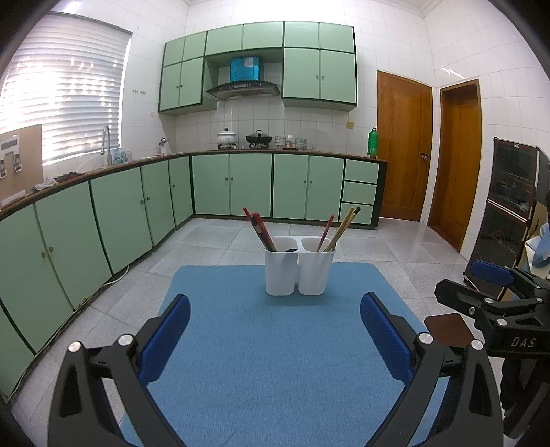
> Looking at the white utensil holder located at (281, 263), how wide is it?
5.7 inches
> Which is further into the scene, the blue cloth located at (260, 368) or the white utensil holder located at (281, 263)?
The white utensil holder
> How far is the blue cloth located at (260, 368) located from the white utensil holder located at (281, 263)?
8.5 inches
